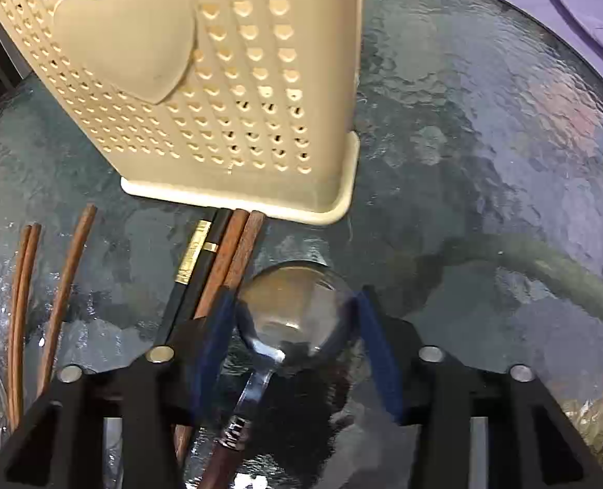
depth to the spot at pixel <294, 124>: 9.6 centimetres
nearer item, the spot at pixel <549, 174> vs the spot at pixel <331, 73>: the spot at pixel <331, 73>
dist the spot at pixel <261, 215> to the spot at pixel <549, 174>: 17.5 centimetres
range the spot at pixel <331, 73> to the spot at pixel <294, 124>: 2.3 centimetres
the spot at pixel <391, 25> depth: 23.1 centimetres
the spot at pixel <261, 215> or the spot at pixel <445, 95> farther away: the spot at pixel <445, 95>
